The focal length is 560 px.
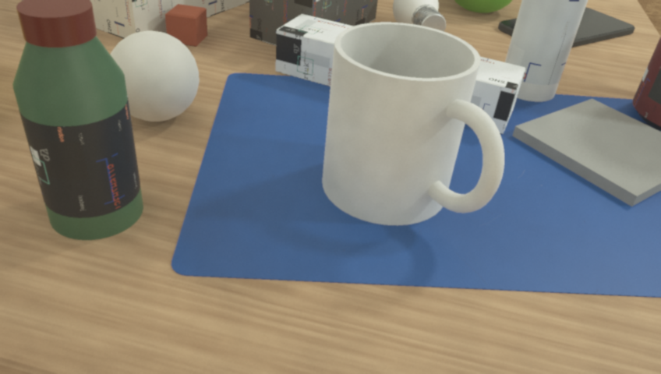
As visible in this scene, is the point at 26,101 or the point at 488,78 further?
the point at 488,78

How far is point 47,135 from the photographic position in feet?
0.836

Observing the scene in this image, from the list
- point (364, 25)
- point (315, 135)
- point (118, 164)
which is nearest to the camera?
point (118, 164)

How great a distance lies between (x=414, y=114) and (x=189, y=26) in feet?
0.940

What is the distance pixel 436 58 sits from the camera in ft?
1.086

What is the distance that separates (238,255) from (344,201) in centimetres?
7.0

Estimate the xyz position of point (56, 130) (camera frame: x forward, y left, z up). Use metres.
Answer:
(0.253, 0.123, 0.025)

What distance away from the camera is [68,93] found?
246mm

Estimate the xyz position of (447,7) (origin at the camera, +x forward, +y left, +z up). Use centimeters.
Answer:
(64.8, -13.4, 20.6)

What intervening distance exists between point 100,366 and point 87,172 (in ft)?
0.298

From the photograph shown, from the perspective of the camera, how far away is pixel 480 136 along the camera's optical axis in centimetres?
27.0

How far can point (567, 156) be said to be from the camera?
383 millimetres

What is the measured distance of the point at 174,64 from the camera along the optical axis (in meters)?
0.359

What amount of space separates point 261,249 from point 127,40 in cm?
17.0

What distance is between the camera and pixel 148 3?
1.604ft

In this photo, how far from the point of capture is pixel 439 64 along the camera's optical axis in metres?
0.332

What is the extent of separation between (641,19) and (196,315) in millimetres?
651

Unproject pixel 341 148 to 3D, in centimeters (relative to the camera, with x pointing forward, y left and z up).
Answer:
(30.8, -0.6, 2.1)

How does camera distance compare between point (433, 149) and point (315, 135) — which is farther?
point (315, 135)

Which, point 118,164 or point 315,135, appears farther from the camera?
point 315,135

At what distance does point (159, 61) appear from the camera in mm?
354

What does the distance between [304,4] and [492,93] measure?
18.0 centimetres

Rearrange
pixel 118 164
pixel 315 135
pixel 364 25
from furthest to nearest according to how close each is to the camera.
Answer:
pixel 315 135
pixel 364 25
pixel 118 164
